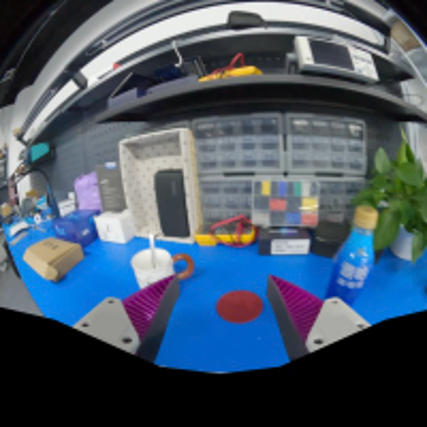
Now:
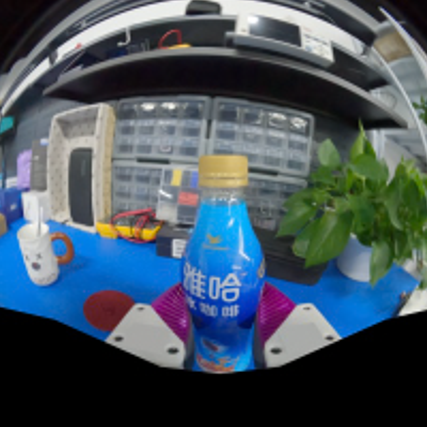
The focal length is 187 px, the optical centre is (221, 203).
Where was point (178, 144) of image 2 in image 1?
[260, 157]
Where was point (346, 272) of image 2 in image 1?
[396, 252]
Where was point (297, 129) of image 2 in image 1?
[354, 134]
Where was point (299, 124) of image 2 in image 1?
[355, 130]
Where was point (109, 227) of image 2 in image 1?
[210, 236]
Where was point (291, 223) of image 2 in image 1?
hidden
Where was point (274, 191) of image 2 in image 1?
[341, 189]
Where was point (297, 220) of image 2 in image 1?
hidden
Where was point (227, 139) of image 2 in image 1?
[301, 150]
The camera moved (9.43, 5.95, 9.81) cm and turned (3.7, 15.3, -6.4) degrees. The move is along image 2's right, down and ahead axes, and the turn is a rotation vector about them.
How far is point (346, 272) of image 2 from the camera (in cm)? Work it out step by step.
In image 1: (396, 252)
Lens distortion: too large to triangulate
Depth ≈ 34.5 cm
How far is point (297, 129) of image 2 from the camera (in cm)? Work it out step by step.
In image 1: (354, 134)
Lens distortion: too large to triangulate
Depth ≈ 44.2 cm
